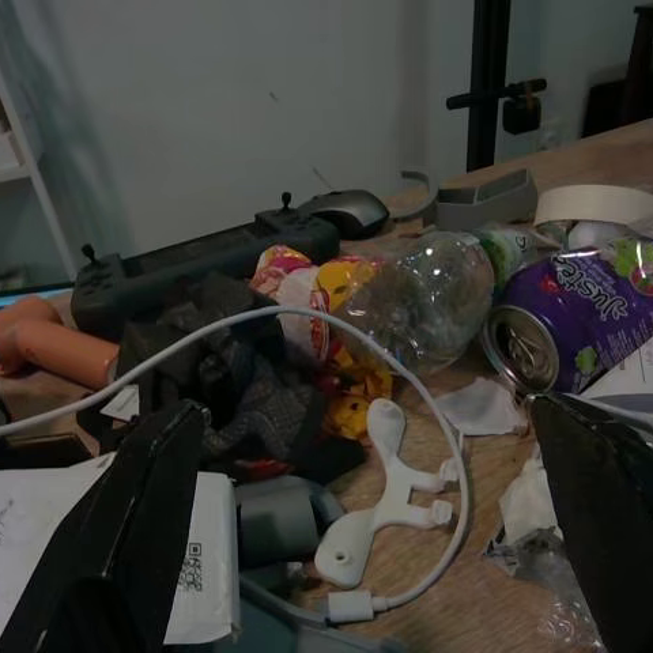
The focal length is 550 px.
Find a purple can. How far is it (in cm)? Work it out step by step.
Position in the image: (576, 312)
Opposite edges: (545, 258), (621, 359)
Size in pixels = √((621 - 545)² + (359 - 258)²) = 126 px
True size ≈ 6.0 cm
Depth = focal length × true size / size in pixels = 550 × 6.0 / 126 = 26.2 cm
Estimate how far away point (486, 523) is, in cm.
22.7
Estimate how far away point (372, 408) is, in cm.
27.3
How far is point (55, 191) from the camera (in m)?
1.19
